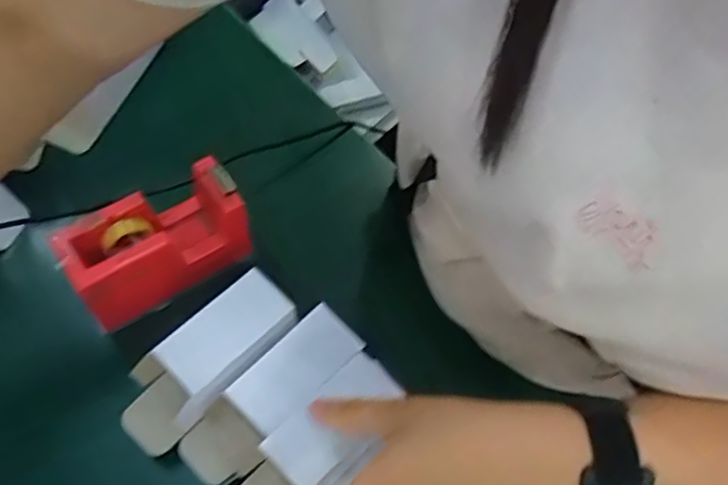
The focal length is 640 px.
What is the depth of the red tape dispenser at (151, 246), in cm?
46.8
